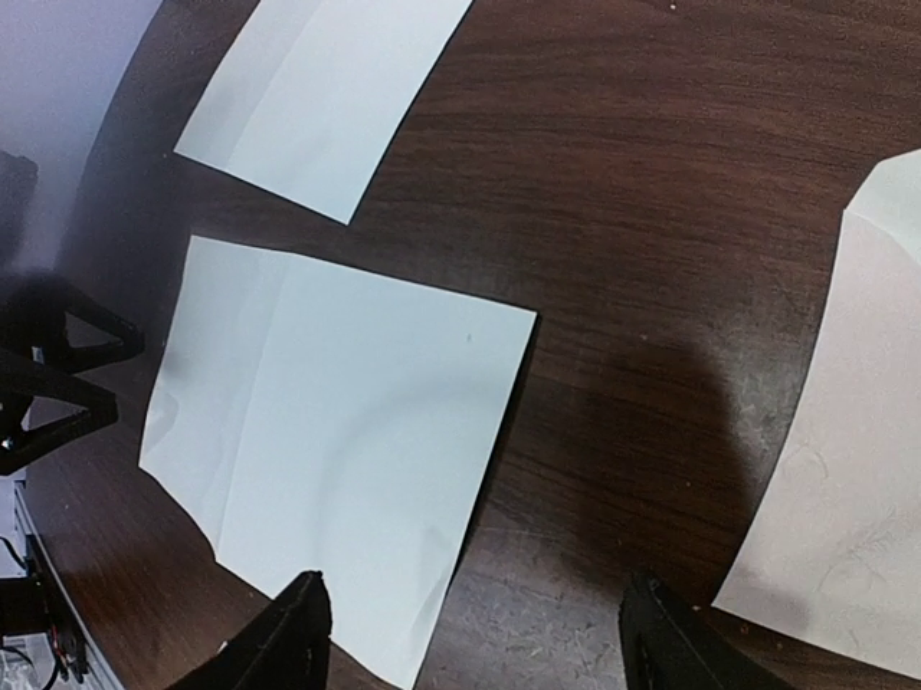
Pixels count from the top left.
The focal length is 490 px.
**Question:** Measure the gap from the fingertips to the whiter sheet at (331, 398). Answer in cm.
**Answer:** About 10 cm.

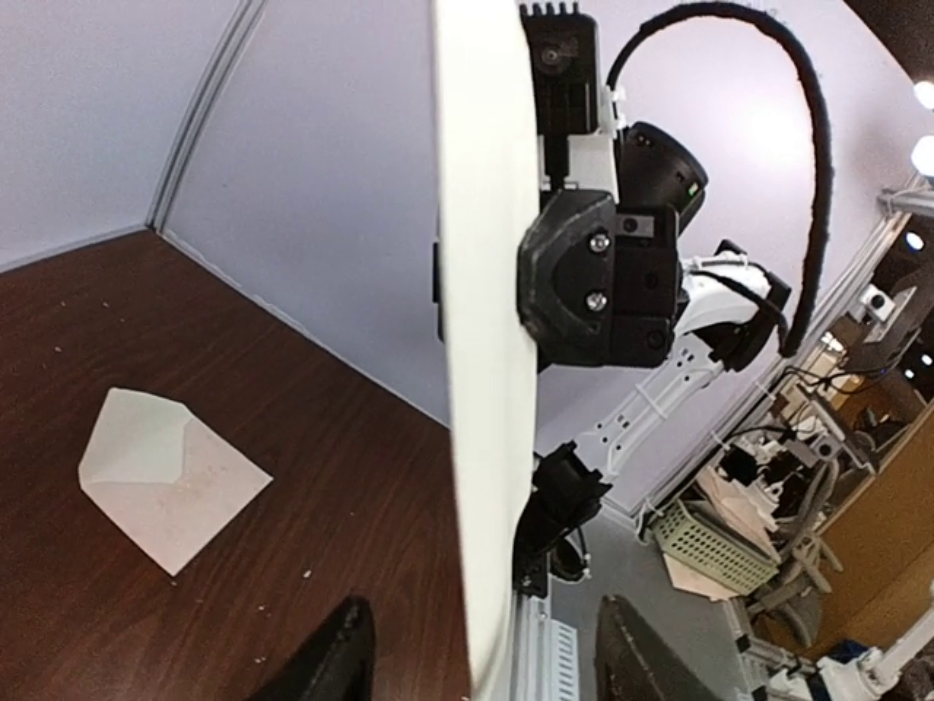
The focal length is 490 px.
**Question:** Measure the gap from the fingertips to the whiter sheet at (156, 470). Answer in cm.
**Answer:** About 41 cm.

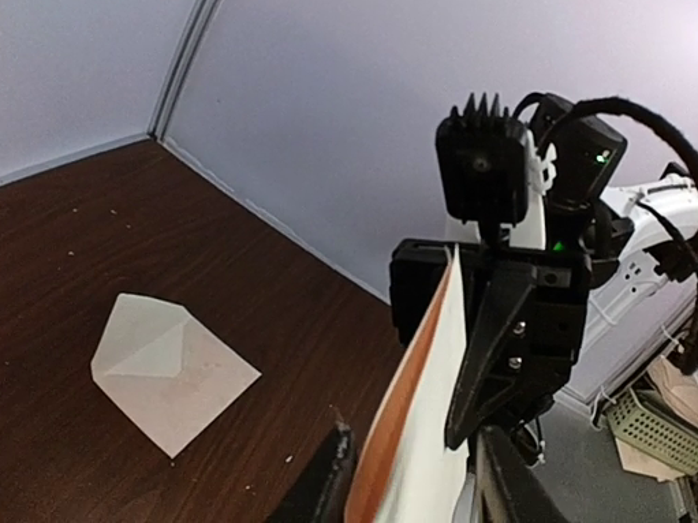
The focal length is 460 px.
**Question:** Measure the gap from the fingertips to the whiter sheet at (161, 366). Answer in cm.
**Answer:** About 44 cm.

